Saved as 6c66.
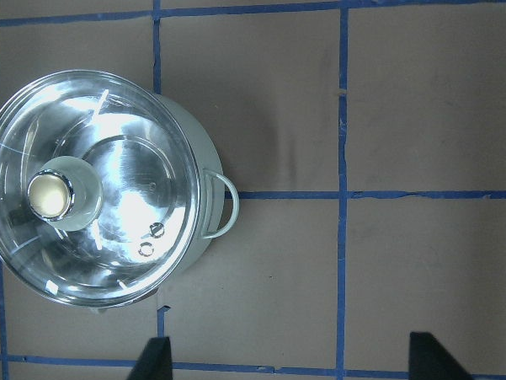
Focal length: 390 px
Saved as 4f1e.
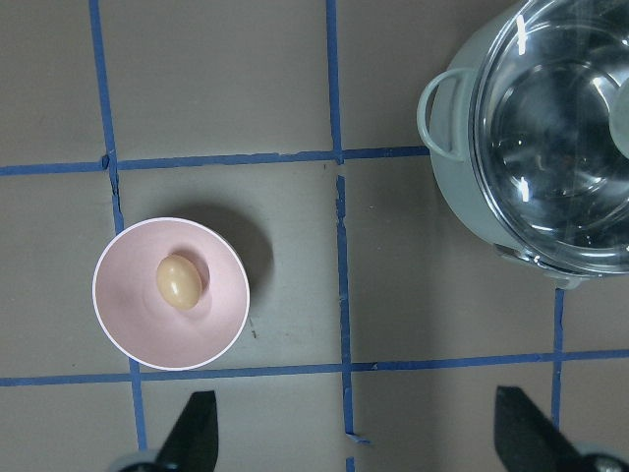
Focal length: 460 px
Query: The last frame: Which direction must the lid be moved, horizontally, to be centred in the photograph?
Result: Left
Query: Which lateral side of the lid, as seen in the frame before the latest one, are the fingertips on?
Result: Right
